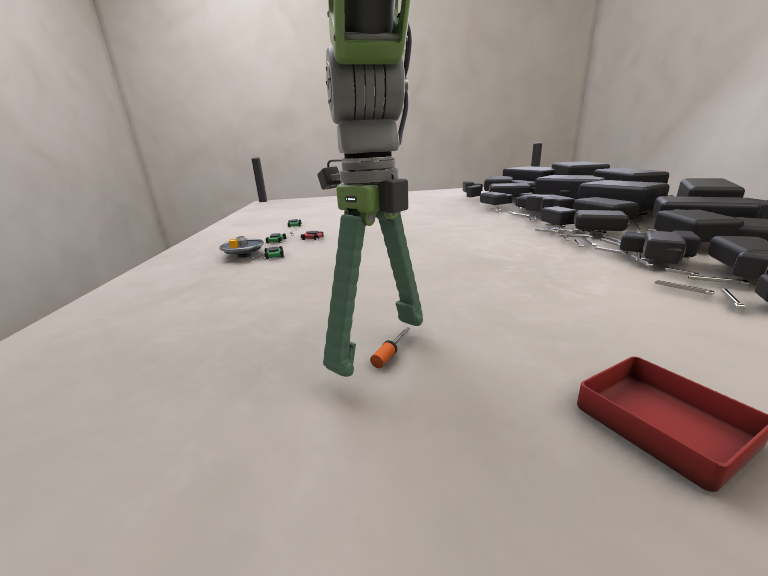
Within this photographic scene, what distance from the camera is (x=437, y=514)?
291mm

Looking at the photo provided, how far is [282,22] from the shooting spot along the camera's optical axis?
2903mm

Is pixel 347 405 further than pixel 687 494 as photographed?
Yes

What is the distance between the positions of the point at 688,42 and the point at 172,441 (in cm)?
356.1

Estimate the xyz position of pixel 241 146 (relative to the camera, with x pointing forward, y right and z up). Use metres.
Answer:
(3.216, -1.344, 1.334)

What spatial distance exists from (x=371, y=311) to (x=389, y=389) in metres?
0.237

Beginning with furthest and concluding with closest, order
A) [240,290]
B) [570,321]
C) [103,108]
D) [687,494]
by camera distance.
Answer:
[103,108] → [240,290] → [570,321] → [687,494]

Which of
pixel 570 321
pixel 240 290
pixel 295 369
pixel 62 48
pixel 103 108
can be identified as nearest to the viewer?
pixel 295 369

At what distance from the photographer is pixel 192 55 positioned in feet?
9.580

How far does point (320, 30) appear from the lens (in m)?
2.951

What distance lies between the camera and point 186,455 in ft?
1.188

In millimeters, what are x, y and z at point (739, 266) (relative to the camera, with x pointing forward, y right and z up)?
(666, 694, 42)

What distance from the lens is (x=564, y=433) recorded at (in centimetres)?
36.5

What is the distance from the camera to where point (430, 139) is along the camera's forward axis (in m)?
3.372

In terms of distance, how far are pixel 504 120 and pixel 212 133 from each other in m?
2.798

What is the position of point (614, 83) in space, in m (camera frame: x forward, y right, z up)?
(2.996, 2.025, 1.797)

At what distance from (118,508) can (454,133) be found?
3.642 metres

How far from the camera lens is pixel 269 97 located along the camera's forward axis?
3.094 metres

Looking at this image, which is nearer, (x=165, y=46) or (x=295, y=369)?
(x=295, y=369)

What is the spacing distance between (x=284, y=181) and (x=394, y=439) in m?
3.388

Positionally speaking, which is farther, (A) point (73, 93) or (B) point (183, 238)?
(B) point (183, 238)

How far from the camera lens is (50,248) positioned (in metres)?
2.151

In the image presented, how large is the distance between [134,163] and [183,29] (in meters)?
1.208
